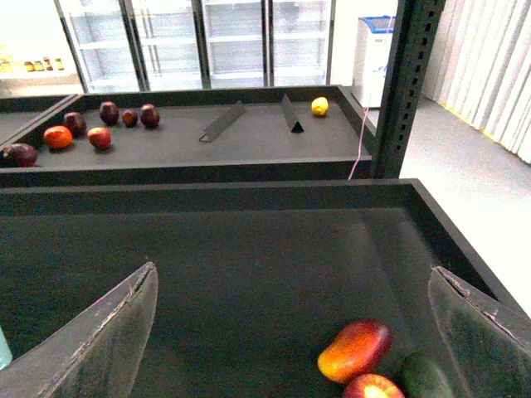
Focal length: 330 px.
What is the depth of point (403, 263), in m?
0.666
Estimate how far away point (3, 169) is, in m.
0.890
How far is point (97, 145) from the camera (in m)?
1.116
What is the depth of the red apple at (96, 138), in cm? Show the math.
Real size ≈ 7.3 cm
Endpoints: (88, 138), (111, 138)
Size in pixels = 111 - 88 = 23 px
Distance from the camera = focal length * real size / size in pixels = 330 * 7.3 / 23 = 104.7 cm
